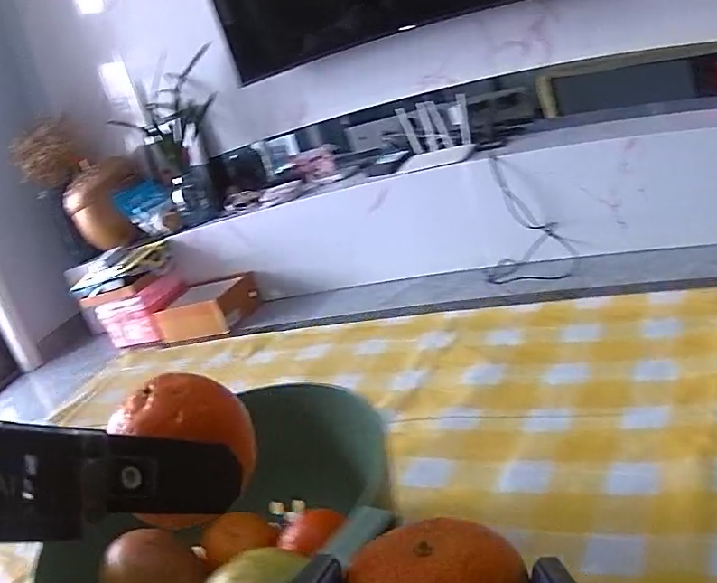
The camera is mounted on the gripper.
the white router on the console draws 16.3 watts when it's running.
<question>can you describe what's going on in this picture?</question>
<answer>a dark gripper arm is by an orange fruit over a green bowl with more fruit in it, and another orange fruit sits close to the camera. they're on a table with a checked cloth, and behind it there's a long pale console with a router, plants and other clutter under a wall-mounted screen.</answer>
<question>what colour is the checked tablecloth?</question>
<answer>yellow and white</answer>
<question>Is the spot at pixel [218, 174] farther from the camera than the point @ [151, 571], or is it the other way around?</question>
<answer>the spot at pixel [218, 174]</answer>
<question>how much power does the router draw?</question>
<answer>16.3 watts</answer>
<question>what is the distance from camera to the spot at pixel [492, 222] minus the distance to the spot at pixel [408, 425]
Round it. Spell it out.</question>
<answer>one hundred thirty-three centimetres</answer>
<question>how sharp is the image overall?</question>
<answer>a bit soft and blurry</answer>
